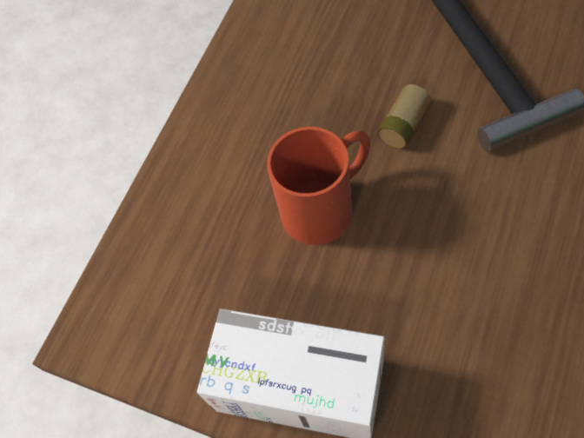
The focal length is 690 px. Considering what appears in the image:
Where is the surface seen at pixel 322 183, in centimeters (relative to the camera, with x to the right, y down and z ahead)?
(3.2, -3.6, 71.4)

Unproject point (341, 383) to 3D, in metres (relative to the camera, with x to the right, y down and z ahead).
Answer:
(0.040, 0.130, 0.548)

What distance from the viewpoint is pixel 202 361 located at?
0.646 m

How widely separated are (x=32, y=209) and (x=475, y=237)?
1117 millimetres

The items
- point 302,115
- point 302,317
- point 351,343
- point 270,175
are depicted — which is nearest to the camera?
point 351,343

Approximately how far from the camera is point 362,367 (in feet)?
1.812

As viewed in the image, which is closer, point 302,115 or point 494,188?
point 494,188

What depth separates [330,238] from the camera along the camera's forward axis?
2.235 feet

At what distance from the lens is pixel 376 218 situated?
2.274ft

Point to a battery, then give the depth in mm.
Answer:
(404,116), 706 mm

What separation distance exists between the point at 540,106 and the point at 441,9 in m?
0.170

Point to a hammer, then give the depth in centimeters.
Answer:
(507, 86), 72.0 centimeters

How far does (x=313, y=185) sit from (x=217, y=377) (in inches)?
9.34

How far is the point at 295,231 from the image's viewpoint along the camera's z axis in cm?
67.2

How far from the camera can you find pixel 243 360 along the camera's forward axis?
566 mm

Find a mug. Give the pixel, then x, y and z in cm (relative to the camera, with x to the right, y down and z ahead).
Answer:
(313,172), at (2.1, -4.7, 69.8)

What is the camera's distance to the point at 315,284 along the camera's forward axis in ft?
2.192

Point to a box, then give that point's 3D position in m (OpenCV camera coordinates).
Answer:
[294,374], at (0.002, 0.124, 0.556)

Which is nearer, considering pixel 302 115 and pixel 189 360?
pixel 189 360

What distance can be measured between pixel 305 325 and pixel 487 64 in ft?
1.181

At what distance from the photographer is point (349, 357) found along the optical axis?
55.7 cm
